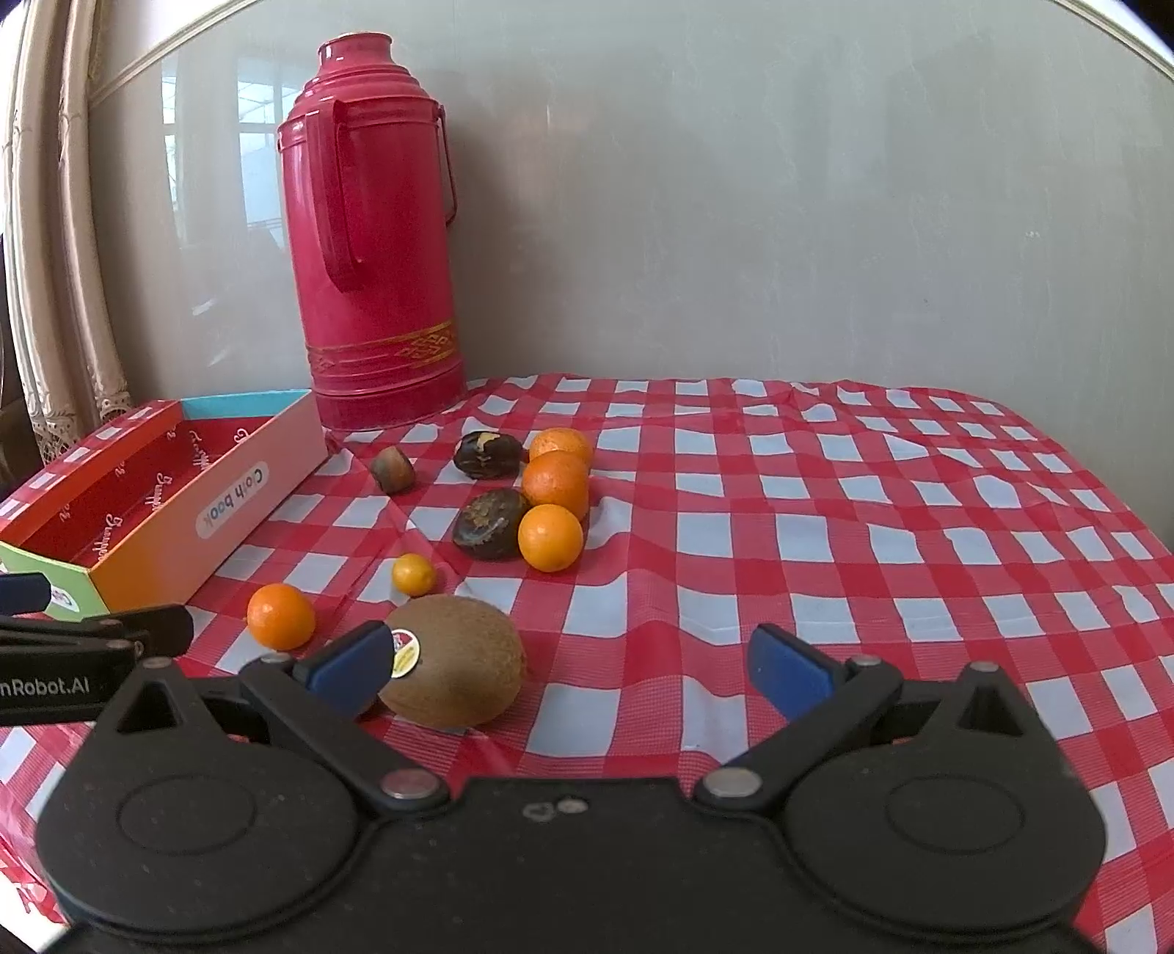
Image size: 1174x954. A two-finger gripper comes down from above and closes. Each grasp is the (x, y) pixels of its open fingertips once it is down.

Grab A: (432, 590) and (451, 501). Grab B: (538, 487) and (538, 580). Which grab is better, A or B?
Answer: B

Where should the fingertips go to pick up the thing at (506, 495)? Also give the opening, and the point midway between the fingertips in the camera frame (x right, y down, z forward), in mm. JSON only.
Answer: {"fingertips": [[446, 529], [601, 539]], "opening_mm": 85, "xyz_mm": [-27, 19, 284]}

